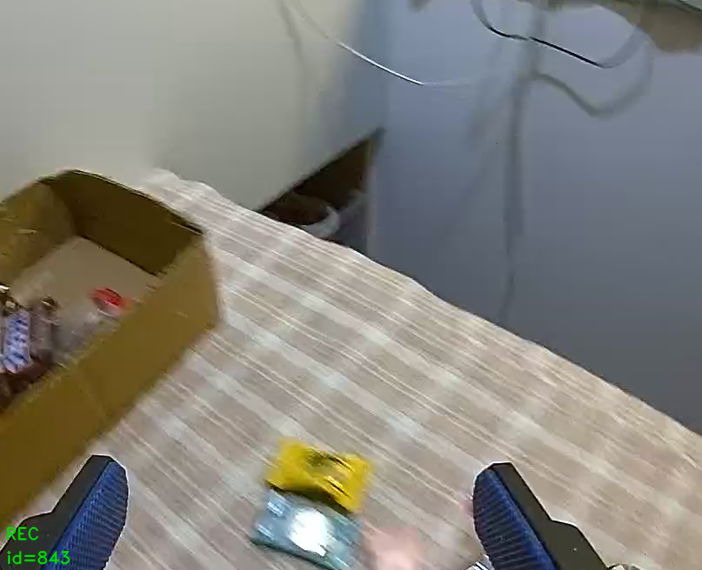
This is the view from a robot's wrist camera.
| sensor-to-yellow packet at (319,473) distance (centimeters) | 24 |
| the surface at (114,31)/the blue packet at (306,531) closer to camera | blue packet at (306,531) |
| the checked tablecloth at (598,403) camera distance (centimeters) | 28 |
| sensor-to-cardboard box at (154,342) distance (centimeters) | 27 |
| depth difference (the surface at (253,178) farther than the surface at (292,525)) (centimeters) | 38 |
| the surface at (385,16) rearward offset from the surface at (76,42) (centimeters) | 32 |
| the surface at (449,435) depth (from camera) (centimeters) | 26 |
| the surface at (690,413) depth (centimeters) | 67 |
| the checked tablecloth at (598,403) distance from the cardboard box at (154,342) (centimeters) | 25 |
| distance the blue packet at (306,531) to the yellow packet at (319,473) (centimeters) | 3 |
